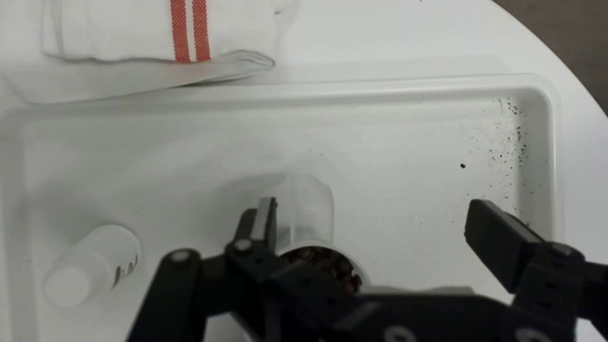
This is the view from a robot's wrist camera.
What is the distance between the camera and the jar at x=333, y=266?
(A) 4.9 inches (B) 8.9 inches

(B)

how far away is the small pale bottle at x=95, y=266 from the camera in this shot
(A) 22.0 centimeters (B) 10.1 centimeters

(A)

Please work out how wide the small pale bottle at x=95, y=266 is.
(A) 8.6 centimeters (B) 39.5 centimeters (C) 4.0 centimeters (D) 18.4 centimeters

(C)

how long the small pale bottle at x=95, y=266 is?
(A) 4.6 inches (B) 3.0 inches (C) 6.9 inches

(B)

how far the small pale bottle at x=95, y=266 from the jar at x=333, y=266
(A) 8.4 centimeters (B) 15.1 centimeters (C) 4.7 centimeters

(B)

